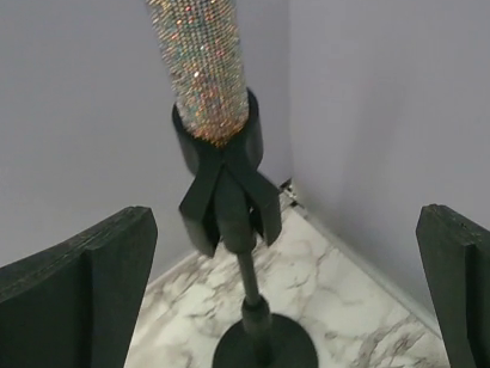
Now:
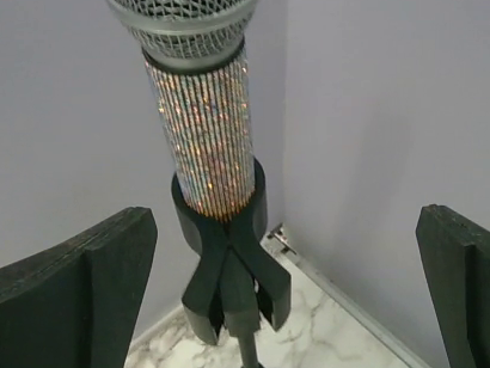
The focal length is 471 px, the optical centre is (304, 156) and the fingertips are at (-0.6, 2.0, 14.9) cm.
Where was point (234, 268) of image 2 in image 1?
[227, 185]
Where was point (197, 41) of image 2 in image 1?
out of view
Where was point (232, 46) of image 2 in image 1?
out of view
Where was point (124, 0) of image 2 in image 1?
out of view
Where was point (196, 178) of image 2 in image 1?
[191, 100]
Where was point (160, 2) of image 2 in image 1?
out of view
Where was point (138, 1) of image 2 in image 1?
out of view
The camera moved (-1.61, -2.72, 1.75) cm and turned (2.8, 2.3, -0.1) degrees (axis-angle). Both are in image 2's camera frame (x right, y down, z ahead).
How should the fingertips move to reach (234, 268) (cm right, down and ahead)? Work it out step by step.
Match in image 1: (227, 185)
Lens distortion: small
Corrected for the turn = (227, 185) rotated by (-2.8, -2.3, 0.1) degrees = (207, 208)
Disparity in y = 208 - 268 = -60 px
Pixels from centre = 208 - 156 = 52 px
Depth = (focal length * move down - pixels from centre * move ahead) / disparity = (471 * (-2.72) - 52 * 1.75) / (-60) = (-1281.12 - 91) / (-60) = -1372.12 / (-60) = 22.9 cm
Right of the camera = (x - centre x) * depth / focal length = (234 - 304) * 22.9 / 471 = -3.4 cm
Down from the camera = (y - centre y) * depth / focal length = (268 - 156) * 22.9 / 471 = 5.4 cm
From the fingertips = (right, down, depth) - fingertips = (-3.4, 5.4, 22.9) - (-0.6, 2.0, 14.9) = (-2.8, 3.4, 8.0) cm
If I closed now, would that point be between the fingertips? no
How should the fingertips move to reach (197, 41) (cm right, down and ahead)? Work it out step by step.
Match in image 1: out of view, so can't triangulate
Depth ≈ 15.1 cm
Right of the camera = (x - centre x) * depth / focal length = (197 - 304) * 15.1 / 471 = -3.4 cm
Down from the camera = (y - centre y) * depth / focal length = (41 - 156) * 15.1 / 471 = -3.7 cm
From the fingertips = (right, down, depth) - fingertips = (-3.4, -3.7, 15.1) - (-0.6, 2.0, 14.9) = (-2.8, -5.7, 0.2) cm
If I closed now, would that point be between the fingertips? no
